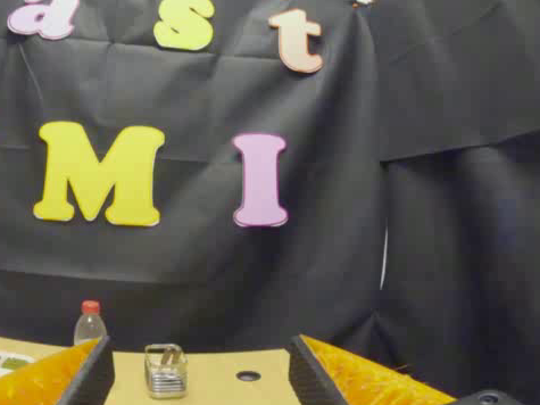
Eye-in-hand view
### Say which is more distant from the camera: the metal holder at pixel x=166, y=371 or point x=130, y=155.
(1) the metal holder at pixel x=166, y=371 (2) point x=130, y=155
2

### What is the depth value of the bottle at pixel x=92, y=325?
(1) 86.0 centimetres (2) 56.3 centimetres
2

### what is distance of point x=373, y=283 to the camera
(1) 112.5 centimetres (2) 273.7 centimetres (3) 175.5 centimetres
1

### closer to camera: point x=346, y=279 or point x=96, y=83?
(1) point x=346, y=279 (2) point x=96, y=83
2

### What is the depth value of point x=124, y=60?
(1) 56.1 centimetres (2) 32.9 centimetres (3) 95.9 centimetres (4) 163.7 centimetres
3

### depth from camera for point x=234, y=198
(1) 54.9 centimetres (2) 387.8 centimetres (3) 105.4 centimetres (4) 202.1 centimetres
3

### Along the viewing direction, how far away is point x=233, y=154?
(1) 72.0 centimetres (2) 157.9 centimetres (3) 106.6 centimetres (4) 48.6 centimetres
3

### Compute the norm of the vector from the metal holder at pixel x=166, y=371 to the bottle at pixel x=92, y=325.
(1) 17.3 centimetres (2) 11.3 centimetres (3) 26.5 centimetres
1

